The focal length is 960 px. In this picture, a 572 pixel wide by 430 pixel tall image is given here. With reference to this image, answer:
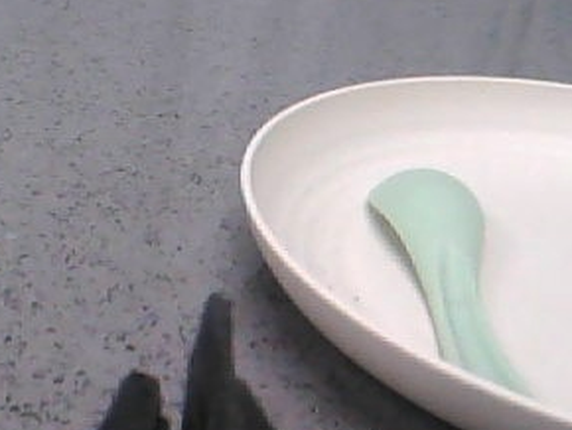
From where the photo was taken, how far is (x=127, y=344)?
0.254 meters

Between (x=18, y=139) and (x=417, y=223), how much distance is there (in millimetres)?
159

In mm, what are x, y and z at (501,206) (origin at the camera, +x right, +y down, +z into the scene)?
(77, -3, 355)

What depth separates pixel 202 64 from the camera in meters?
0.473

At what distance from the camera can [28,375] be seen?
237 mm

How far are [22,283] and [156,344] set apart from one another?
0.157 ft

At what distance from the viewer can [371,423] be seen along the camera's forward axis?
239mm

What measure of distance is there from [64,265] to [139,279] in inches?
0.92

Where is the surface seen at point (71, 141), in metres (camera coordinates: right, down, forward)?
(-0.083, -0.029, 0.371)

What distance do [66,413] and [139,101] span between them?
8.44 inches

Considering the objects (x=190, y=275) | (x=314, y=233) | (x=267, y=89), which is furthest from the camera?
(x=267, y=89)

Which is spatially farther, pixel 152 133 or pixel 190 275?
pixel 152 133

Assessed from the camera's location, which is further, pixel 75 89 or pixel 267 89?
pixel 267 89

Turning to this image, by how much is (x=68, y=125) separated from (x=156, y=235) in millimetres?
98

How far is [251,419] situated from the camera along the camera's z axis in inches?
4.16

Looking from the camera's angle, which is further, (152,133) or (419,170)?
(152,133)

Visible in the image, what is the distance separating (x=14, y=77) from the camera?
0.427 meters

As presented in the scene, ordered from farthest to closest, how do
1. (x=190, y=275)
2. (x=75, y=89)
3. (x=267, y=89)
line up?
(x=267, y=89), (x=75, y=89), (x=190, y=275)

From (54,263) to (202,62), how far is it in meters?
0.212

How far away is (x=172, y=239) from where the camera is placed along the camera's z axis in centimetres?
31.1

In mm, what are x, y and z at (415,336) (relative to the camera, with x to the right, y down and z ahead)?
(35, 33, 270)

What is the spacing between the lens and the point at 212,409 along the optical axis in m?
0.110

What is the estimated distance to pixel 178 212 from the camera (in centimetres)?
32.9
